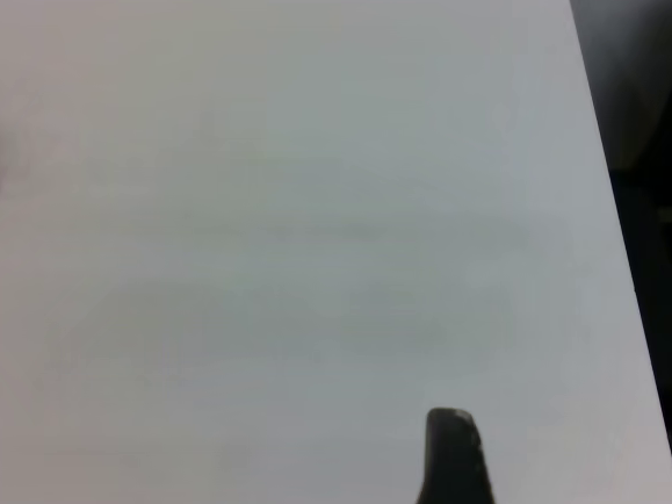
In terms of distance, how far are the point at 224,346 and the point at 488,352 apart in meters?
0.188

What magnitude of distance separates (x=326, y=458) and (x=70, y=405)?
0.176m

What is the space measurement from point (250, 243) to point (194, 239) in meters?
0.043

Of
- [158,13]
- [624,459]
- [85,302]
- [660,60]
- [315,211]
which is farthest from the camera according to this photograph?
[660,60]

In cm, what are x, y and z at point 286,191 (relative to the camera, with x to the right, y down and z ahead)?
(-4.0, -4.9, 57.0)

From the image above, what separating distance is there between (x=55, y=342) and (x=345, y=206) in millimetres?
237

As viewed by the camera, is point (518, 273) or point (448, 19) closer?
point (518, 273)

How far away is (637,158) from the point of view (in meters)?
0.887

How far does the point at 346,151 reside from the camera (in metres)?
0.592

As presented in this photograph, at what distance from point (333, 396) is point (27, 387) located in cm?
20.9

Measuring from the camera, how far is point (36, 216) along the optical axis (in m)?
0.551

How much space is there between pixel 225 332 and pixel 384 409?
12.6 cm

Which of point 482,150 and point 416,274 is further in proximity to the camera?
point 482,150

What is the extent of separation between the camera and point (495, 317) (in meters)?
0.518

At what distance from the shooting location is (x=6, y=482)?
0.451m

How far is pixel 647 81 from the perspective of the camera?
0.903 meters

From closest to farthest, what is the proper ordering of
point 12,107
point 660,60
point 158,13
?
1. point 12,107
2. point 158,13
3. point 660,60

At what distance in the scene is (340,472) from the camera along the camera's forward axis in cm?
46.0

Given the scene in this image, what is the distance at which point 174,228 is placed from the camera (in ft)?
1.802

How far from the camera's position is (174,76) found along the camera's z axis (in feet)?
2.062

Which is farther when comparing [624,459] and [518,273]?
[518,273]

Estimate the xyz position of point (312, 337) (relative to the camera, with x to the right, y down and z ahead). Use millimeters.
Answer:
(-17, 62, 507)

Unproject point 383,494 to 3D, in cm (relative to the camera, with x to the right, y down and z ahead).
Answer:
(3.1, 15.6, 45.3)
